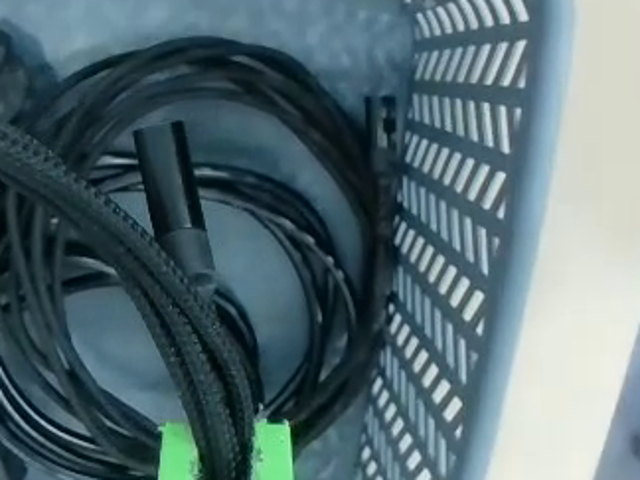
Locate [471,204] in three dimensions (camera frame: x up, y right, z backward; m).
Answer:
(0.011, 0.047, -0.220)

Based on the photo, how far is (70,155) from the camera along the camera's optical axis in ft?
0.81

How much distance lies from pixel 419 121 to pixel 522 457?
0.18m

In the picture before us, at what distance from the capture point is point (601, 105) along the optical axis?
1.009ft

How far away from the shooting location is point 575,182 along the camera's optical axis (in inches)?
12.42

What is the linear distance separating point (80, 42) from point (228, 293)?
123 millimetres

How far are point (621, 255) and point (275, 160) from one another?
0.17 m

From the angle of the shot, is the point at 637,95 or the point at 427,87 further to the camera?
the point at 637,95

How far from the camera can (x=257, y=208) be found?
288 mm

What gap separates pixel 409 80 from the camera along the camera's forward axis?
293 mm

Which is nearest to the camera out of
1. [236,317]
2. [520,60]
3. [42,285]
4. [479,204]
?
[520,60]

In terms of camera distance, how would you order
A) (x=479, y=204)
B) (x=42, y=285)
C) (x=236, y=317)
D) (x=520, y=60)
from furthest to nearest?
(x=236, y=317) > (x=42, y=285) > (x=479, y=204) > (x=520, y=60)

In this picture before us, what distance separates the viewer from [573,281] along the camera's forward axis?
0.33 meters

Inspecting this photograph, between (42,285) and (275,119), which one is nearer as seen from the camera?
(42,285)

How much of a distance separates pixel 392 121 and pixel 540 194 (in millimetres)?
116

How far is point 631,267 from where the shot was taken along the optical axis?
0.33m

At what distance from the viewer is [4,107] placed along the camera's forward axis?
0.25 m

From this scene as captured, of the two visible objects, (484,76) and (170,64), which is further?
(170,64)

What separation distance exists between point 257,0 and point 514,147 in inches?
5.39

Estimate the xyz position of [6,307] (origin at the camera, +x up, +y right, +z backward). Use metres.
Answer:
(-0.024, -0.117, -0.253)

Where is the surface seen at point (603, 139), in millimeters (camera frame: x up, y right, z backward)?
(47, 130, -312)

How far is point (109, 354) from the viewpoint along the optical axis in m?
0.31

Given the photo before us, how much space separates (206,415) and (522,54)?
12.6 centimetres
